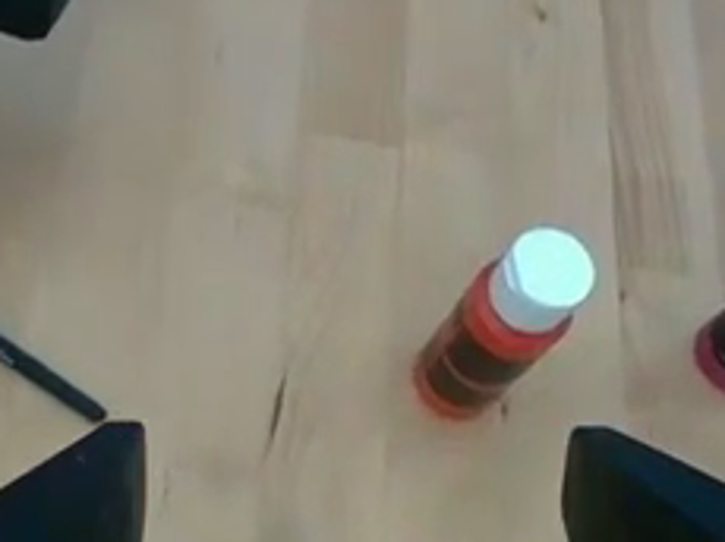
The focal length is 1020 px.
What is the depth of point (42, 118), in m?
0.42
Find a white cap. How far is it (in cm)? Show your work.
Location: (540, 285)
Opposite edges: (501, 318), (579, 240)
Span in the image = √((579 - 501)² + (318 - 240)²) = 110 px
Actual span ≈ 3.3 cm
Distance from the camera = focal length · actual span / span in the image = 1020 · 3.3 / 110 = 30.6 cm
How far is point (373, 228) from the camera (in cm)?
42.2
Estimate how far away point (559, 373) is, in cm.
40.6
